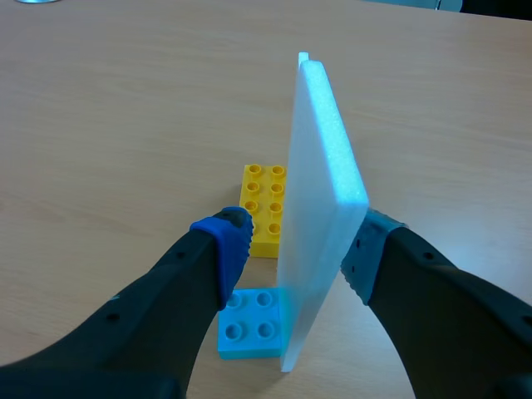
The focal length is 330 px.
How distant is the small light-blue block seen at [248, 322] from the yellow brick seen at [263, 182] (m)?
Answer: 0.091m.
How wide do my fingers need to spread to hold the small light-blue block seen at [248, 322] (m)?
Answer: 0.030m.
